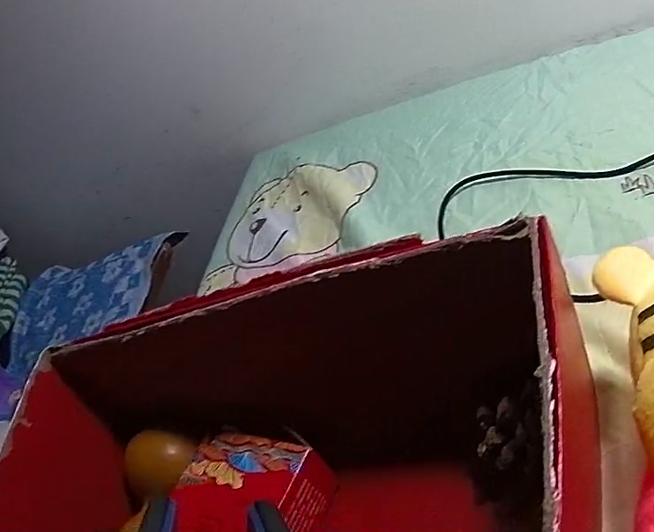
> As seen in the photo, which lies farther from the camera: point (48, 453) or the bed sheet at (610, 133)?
the bed sheet at (610, 133)
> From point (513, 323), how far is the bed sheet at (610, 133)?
24.3 centimetres
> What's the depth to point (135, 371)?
35.4 centimetres
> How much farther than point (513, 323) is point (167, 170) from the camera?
45.9 centimetres
